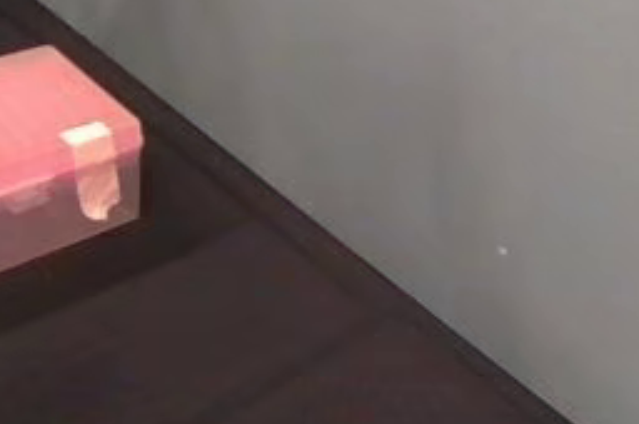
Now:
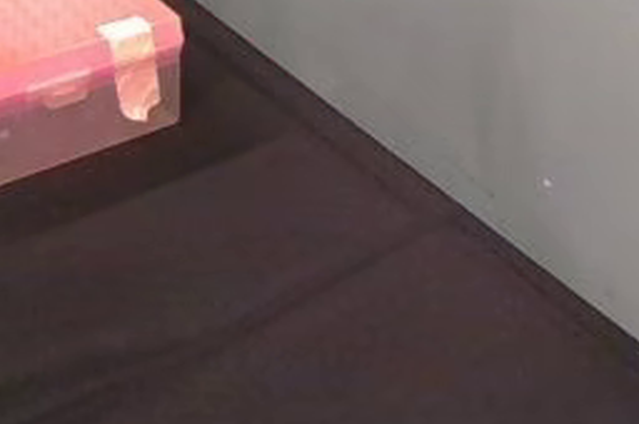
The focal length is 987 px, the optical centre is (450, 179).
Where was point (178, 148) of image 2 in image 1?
[138, 242]
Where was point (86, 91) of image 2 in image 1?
[48, 194]
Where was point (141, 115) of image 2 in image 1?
[101, 215]
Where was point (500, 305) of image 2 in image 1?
[448, 396]
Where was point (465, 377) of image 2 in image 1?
out of view
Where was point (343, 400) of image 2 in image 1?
out of view
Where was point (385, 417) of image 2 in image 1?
out of view
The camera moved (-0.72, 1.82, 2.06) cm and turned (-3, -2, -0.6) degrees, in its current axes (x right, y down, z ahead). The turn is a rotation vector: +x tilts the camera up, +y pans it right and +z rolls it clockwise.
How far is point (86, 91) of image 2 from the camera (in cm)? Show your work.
Match in image 1: (48, 194)
Lens distortion: small
With the camera's turn undone = (48, 194) rotated by (3, 2, 0.6) degrees = (88, 138)
Shift in y = 138 - 91 = 47 px
Pixels from centre = 138 - 179 = -41 px
Depth = (focal length * move down - pixels from centre * move ahead) / shift = (987 * 1.82 - (-41) * 2.06) / 47 = (1796.34 - (-84.46)) / 47 = 1880.8 / 47 = 40.0 cm
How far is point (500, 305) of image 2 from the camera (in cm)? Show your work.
Match in image 1: (448, 396)
Lens distortion: small
With the camera's turn undone = (448, 396) rotated by (3, 2, 0.6) degrees = (480, 343)
Shift in y = 343 - 305 = 38 px
Pixels from centre = 343 - 179 = 164 px
Depth = (focal length * move down - pixels from centre * move ahead) / shift = (987 * 1.82 - 164 * 2.06) / 38 = (1796.34 - 337.84) / 38 = 1458.5 / 38 = 38.4 cm
